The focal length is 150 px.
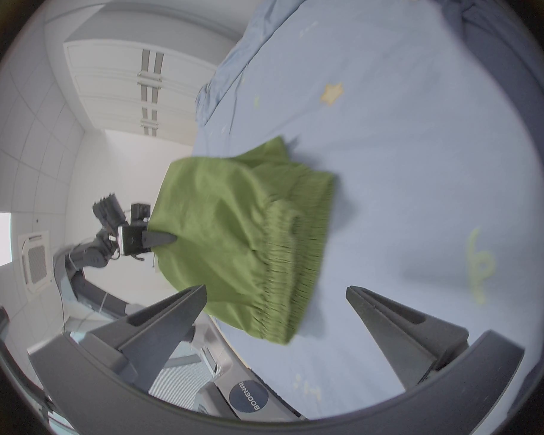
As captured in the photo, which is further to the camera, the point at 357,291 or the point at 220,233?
the point at 220,233

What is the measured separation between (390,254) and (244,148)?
12.96 inches

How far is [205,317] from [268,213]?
1.659 ft

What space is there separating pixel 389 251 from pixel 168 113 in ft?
6.94

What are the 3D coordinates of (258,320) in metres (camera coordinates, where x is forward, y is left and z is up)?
(0.157, 0.015, -0.118)

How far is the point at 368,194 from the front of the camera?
0.12 meters

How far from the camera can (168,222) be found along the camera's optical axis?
20.6 cm

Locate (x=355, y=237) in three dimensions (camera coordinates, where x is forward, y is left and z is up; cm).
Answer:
(12.7, -7.5, -1.8)

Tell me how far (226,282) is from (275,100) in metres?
0.32

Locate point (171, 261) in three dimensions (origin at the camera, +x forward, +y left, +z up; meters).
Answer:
(0.205, 0.152, -0.068)

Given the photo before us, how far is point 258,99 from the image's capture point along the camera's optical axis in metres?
0.31

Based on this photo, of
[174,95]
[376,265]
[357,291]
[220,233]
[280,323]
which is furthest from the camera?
[174,95]

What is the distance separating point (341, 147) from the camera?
14.3 centimetres

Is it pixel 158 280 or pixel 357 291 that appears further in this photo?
pixel 158 280

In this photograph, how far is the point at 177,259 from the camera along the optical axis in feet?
0.66

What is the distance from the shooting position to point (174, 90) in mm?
1018

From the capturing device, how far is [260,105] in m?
0.29

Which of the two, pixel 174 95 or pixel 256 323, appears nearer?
pixel 256 323

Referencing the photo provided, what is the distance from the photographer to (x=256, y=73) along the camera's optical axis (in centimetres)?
33.7

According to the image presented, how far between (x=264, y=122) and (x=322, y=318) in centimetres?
32.8

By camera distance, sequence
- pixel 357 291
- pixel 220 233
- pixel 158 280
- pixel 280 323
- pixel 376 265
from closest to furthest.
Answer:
pixel 357 291 → pixel 376 265 → pixel 280 323 → pixel 220 233 → pixel 158 280

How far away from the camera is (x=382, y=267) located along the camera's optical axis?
105 mm

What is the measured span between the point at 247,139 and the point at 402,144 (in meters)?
0.30
